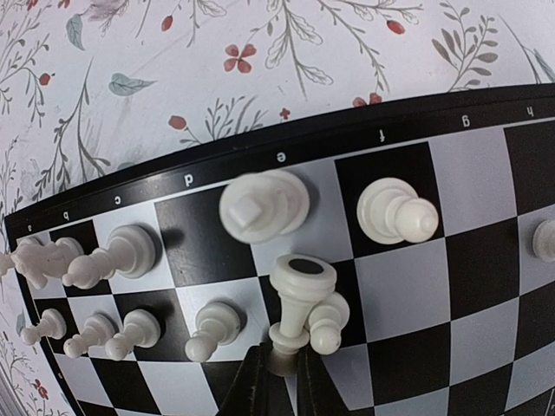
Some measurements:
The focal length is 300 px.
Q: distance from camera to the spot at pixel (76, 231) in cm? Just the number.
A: 10.4
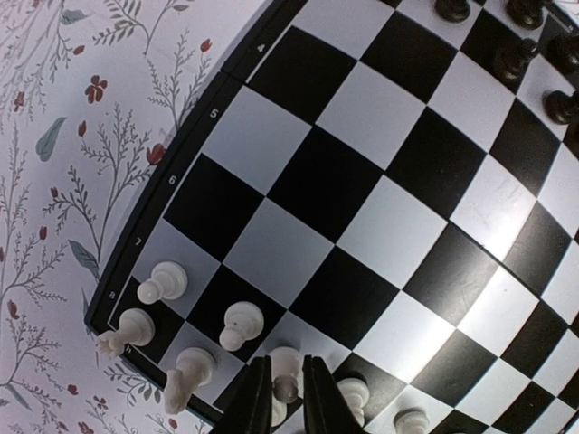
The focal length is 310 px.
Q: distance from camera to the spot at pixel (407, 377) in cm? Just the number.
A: 11.1
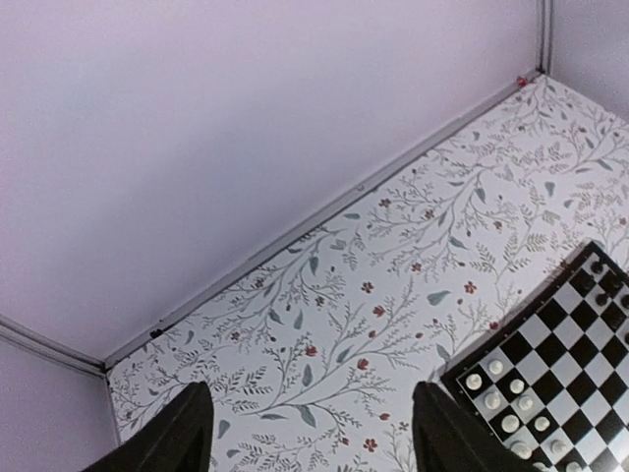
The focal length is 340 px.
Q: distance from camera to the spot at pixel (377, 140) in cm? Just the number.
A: 53.9
